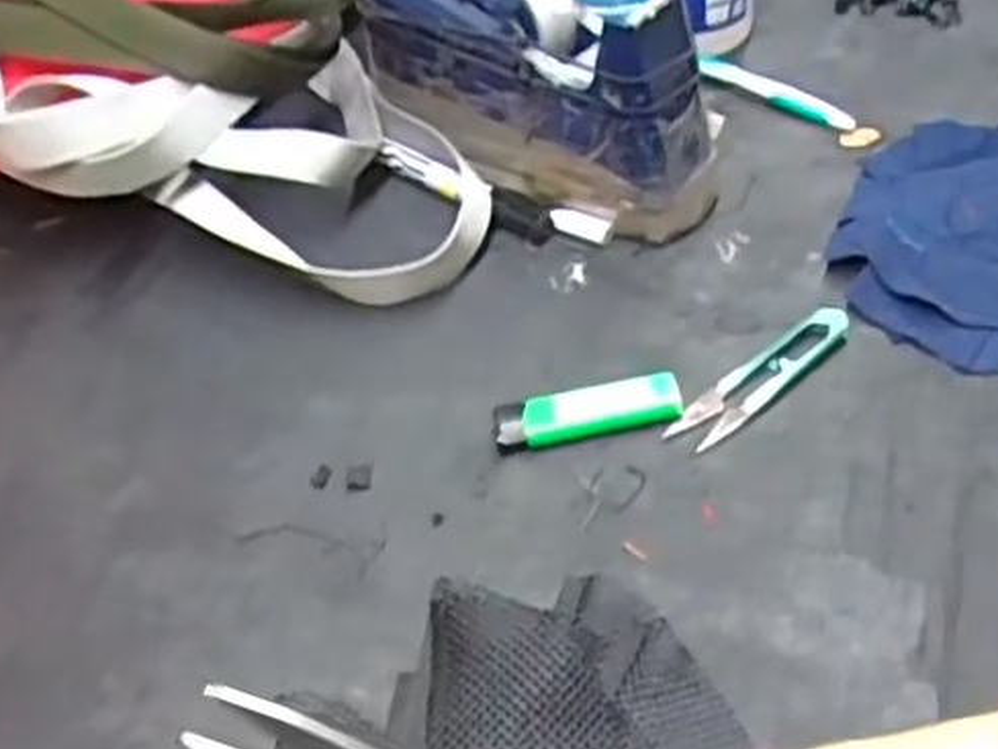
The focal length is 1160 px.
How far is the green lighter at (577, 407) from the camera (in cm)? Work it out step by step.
Edge pixels: (496, 430), (681, 394)
True size: about 8.2 cm
Apparent size = sqrt((681 - 496)^2 + (430 - 394)^2) = 188 px
Depth = focal length * true size / apparent size = 1160 * 8.2 / 188 = 50.6 cm
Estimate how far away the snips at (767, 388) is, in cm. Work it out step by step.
Edge pixels: (666, 441), (840, 308)
True size: about 9.8 cm
Apparent size = sqrt((840 - 666)^2 + (441 - 308)^2) = 219 px
Depth = focal length * true size / apparent size = 1160 * 9.8 / 219 = 51.9 cm
